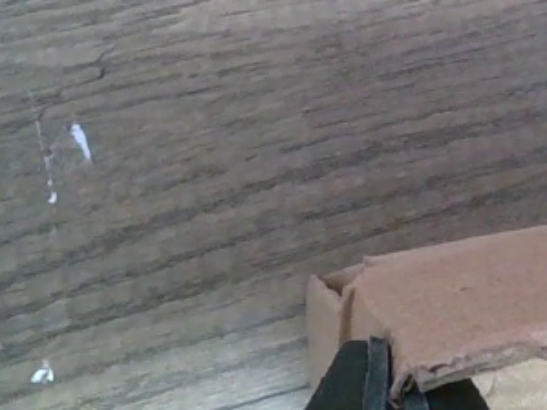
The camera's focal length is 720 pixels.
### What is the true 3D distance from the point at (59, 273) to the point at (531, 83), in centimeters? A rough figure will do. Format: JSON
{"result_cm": 15}

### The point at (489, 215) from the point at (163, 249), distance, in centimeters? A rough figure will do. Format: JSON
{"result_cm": 10}

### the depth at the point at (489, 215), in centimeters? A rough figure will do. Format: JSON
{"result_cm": 22}

